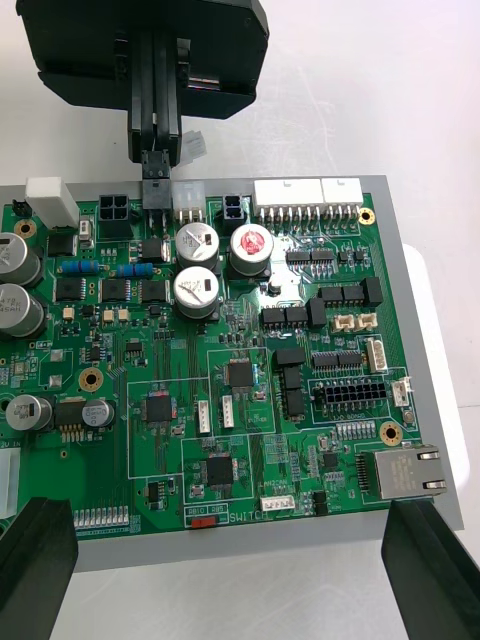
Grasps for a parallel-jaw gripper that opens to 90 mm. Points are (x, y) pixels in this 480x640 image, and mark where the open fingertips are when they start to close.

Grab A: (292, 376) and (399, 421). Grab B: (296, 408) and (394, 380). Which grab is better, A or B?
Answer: B

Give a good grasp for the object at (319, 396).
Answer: [[287, 404], [404, 386]]

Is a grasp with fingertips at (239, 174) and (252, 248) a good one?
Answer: No

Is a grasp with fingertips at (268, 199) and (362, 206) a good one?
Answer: No

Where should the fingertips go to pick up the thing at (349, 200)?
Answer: [[300, 164], [312, 244]]

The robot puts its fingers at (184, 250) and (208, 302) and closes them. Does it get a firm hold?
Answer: No

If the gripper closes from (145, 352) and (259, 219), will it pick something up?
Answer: No

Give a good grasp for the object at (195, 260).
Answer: [[194, 368], [199, 194]]

